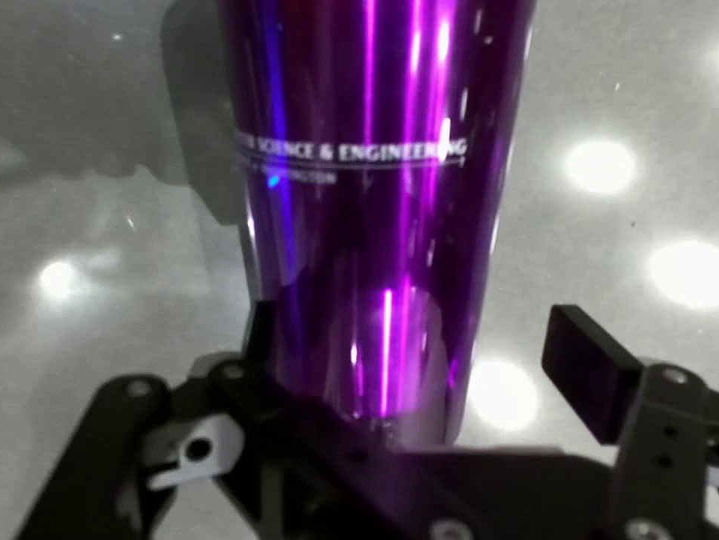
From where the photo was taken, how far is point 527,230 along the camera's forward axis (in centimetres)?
23.5

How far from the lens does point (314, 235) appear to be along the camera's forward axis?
12.5 centimetres

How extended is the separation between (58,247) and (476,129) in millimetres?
157

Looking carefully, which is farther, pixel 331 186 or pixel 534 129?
pixel 534 129

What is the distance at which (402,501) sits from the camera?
2.92 inches

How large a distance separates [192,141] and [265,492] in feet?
0.444

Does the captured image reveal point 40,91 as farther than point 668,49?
No

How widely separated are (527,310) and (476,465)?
163 mm

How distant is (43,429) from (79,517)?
171 mm

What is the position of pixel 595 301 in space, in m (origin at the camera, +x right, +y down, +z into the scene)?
(0.105, 0.014, 0.254)

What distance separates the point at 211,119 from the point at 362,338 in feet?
0.345

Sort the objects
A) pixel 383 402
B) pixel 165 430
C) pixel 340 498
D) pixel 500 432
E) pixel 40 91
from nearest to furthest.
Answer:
pixel 340 498 → pixel 165 430 → pixel 383 402 → pixel 40 91 → pixel 500 432

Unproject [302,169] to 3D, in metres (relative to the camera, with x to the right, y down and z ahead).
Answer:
(-0.013, -0.022, 0.118)

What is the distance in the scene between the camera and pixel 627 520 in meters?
0.074

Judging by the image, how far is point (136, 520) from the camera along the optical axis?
0.084 m

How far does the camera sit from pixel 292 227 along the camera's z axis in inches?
5.00

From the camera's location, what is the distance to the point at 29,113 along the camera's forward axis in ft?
0.585

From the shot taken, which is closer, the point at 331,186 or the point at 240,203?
the point at 331,186

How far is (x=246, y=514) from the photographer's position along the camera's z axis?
109mm

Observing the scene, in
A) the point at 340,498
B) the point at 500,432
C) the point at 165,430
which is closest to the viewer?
the point at 340,498

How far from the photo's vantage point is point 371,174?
11.6 cm

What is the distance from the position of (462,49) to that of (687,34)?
160 mm

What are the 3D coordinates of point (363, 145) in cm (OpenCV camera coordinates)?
(0.1, -2.6, 11.3)
